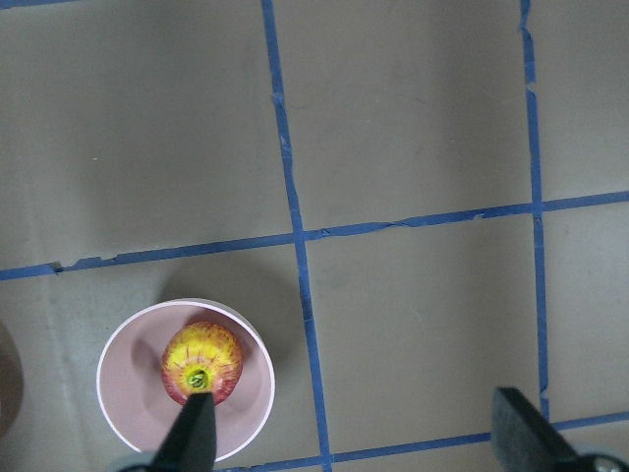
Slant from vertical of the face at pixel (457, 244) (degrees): 90
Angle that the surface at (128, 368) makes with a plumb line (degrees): 30
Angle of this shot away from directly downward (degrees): 10
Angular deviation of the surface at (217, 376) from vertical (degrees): 77
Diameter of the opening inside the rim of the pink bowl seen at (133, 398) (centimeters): 14.4
